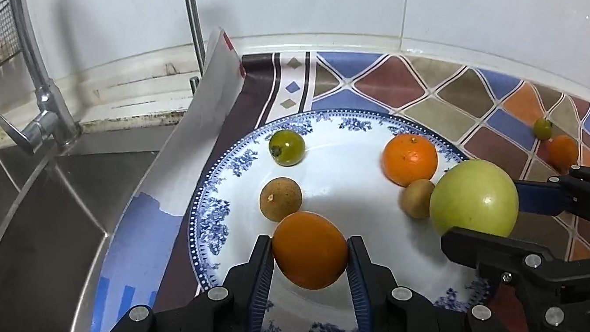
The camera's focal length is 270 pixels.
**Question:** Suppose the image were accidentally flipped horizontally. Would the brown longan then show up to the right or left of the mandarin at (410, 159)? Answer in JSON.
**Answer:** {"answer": "right"}

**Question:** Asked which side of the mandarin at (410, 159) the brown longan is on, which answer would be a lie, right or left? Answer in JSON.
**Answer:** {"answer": "right"}

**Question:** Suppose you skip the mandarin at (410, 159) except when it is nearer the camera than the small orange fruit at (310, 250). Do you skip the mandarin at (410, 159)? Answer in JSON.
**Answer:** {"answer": "yes"}

